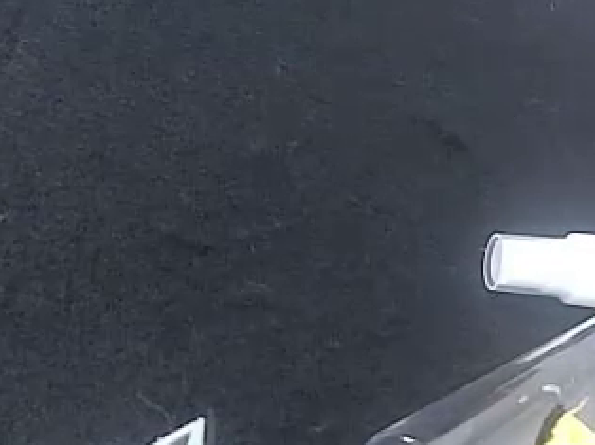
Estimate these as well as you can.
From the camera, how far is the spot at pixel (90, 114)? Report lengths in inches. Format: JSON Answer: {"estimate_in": 10.8}
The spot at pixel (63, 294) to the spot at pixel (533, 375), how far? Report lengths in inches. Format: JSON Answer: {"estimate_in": 4.8}
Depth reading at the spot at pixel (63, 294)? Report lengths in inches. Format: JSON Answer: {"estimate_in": 8.9}
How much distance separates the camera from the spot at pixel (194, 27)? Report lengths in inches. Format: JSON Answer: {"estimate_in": 12.4}
